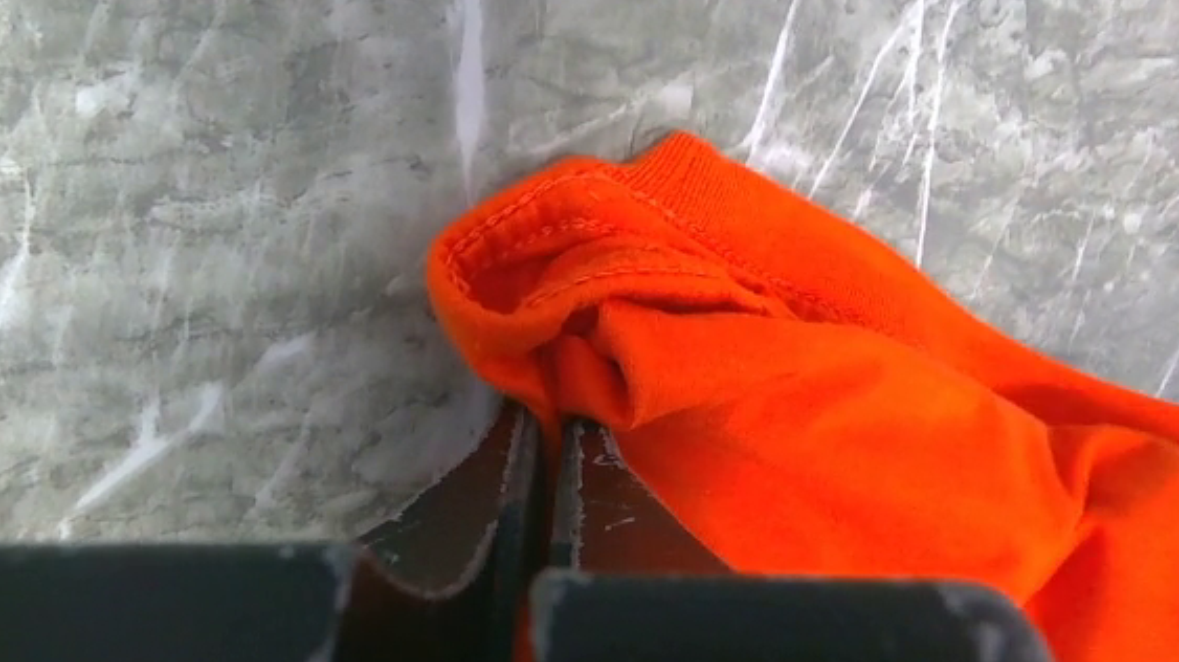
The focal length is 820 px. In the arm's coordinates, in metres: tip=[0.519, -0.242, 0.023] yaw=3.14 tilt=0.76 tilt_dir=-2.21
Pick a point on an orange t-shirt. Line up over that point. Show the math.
Orange t-shirt: pixel (807, 409)
Where the gripper would land: (542, 395)
Error right in the image ≈ 0.040 m
Error up in the image ≈ -0.001 m
Image right, in the arm's axes = (cos(yaw), sin(yaw)) = (cos(3.14), sin(3.14)) = (-1.000, 0.002)
Image up, in the arm's axes = (-sin(yaw), cos(yaw)) = (-0.002, -1.000)
Move = error right × image right + error up × image up = 0.040 × (-1.000, 0.002) + (-0.001) × (-0.002, -1.000) = (-0.040, 0.001) m
Target = tip + move = (0.519, -0.242) + (-0.040, 0.001) = (0.479, -0.241) m
Length of the move = √((-0.040)² + 0.001²) = 0.040 m
Lined up to begin with (within 0.02 m)? 0.040 ≥ 0.02, so no
